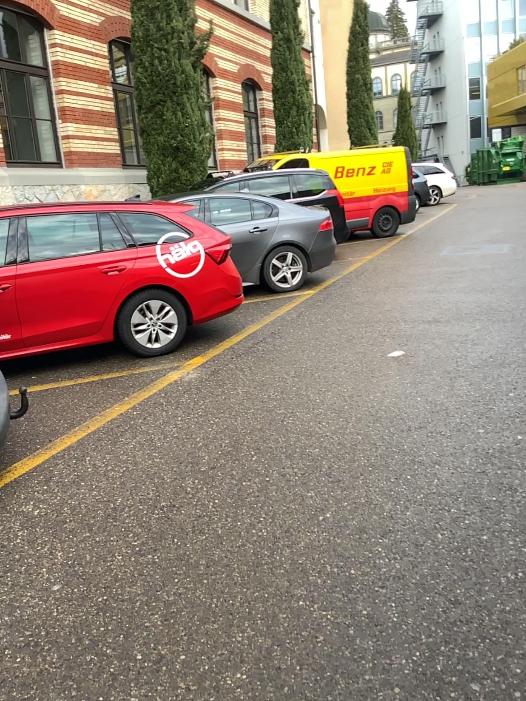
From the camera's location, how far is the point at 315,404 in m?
4.54

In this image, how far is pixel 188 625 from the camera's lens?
2432 mm

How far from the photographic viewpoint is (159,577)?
108 inches

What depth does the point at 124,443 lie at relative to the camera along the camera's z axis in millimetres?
4104

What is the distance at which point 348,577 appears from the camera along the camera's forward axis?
2636mm

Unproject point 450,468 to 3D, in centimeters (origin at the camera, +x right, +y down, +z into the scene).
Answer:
(95, 60, 348)

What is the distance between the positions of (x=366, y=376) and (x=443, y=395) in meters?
0.67

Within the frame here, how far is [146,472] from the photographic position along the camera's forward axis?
371 centimetres

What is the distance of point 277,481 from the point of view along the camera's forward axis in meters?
3.50

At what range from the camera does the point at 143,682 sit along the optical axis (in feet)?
7.15

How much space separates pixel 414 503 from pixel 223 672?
131 cm

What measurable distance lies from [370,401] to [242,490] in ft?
4.69

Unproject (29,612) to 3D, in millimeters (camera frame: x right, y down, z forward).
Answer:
(-886, 990, 2578)

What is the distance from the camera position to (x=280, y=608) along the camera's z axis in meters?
2.48

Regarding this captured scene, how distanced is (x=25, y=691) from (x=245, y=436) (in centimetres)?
211

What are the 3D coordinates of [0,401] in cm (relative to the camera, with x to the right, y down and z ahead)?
(-138, 27, 354)

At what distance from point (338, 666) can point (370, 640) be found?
160mm
